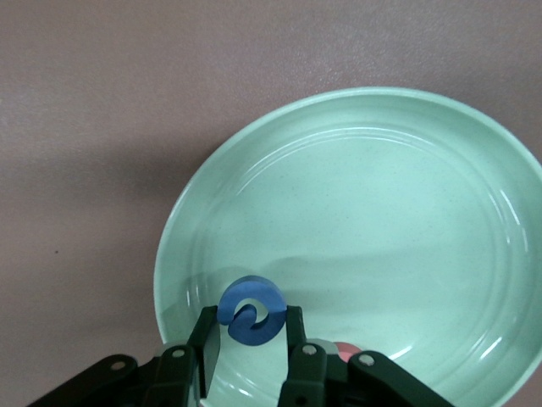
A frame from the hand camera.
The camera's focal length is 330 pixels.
please estimate depth for the point at x=438, y=125
In metres, please.
Approx. 0.146m
Checking: how far is the point at x=191, y=197 from my camera right now (metres)?
Approx. 0.146m
Distance of the point at x=277, y=248 from the lens (metres)?
Approx. 0.174m
For this image, determine the depth of the point at x=327, y=75. In metres, please.
Approx. 0.156m
I want to know how far the point at x=102, y=69 is from the point at x=277, y=248. In metres, please.
Approx. 0.122m
